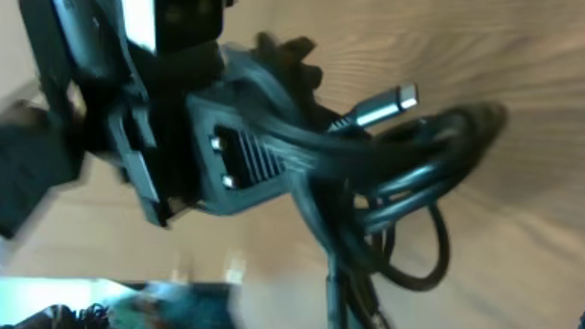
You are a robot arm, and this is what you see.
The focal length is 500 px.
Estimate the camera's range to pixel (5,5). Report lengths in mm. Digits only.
839

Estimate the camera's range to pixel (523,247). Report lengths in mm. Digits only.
318

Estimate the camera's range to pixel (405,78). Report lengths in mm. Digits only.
471

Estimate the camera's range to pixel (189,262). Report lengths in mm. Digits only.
1030

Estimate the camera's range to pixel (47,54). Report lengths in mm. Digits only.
291

